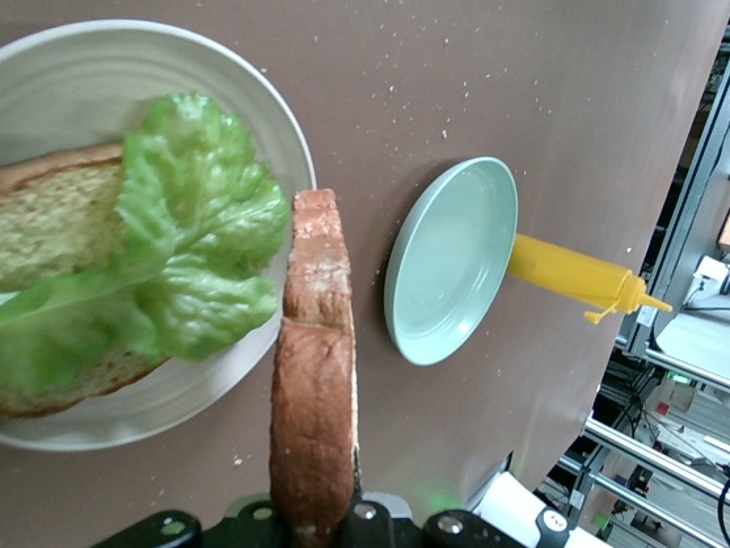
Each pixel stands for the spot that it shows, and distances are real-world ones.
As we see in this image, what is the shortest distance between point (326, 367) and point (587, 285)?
47.3cm

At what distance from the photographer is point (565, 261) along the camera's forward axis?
0.540 metres

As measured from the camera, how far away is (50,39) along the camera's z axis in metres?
0.177

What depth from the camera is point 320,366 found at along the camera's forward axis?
11.0cm

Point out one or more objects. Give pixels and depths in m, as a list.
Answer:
- bottom bread slice (26, 235): 0.190 m
- lettuce (181, 261): 0.238 m

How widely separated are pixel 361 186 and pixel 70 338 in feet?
0.727

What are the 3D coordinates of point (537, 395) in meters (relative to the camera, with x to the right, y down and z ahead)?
(0.327, 0.229, 0.960)

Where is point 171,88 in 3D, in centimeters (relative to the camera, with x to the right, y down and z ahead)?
(-9.0, -8.6, 23.3)

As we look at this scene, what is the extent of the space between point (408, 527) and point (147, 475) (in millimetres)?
249

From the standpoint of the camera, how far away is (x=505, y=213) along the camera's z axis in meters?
0.519

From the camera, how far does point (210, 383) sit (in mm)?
296

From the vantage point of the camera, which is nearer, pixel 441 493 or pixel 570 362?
pixel 441 493

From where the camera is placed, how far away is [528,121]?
541mm

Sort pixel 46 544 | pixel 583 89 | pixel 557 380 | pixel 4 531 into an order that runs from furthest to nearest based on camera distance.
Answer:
pixel 557 380 → pixel 583 89 → pixel 46 544 → pixel 4 531

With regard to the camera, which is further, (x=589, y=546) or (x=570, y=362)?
(x=570, y=362)

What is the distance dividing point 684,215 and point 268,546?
2.151 m

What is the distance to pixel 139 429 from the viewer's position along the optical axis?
0.263 m

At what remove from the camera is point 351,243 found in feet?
1.261
